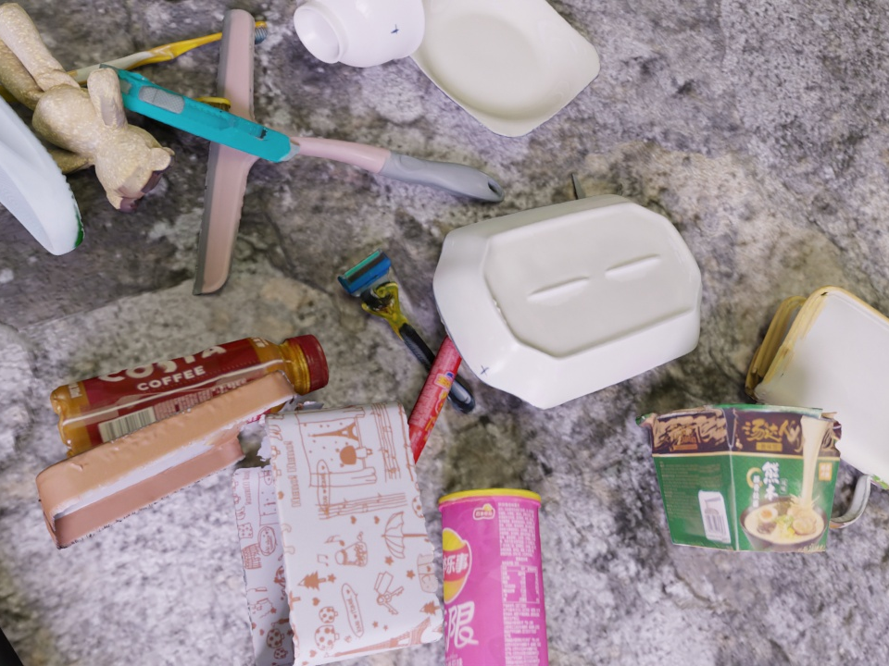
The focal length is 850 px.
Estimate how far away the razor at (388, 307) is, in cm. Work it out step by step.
Edges: (361, 261), (467, 414)
Physical size parallel to the image plane ≈ 14.1 cm
Size in the image = √((467 − 361)² + (414 − 261)²) = 186 px
Distance = focal length × physical size ÷ size in the image = 850 × 14.1 ÷ 186 = 64.4 cm
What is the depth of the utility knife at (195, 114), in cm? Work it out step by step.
Edges: (119, 84), (292, 156)
Physical size parallel to the image plane ≈ 13.9 cm
Size in the image = √((292 − 119)² + (156 − 84)²) = 187 px
Distance = focal length × physical size ÷ size in the image = 850 × 13.9 ÷ 187 = 63.2 cm
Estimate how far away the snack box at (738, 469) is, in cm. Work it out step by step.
Edges: (653, 459), (840, 459)
Physical size parallel to the image plane ≈ 14.1 cm
Size in the image = 840 − 653 = 187 px
Distance = focal length × physical size ÷ size in the image = 850 × 14.1 ÷ 187 = 64.1 cm
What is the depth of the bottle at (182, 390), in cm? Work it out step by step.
Edges: (59, 425), (324, 353)
Physical size parallel to the image plane ≈ 18.3 cm
Size in the image = √((324 − 59)² + (425 − 353)²) = 275 px
Distance = focal length × physical size ÷ size in the image = 850 × 18.3 ÷ 275 = 56.6 cm
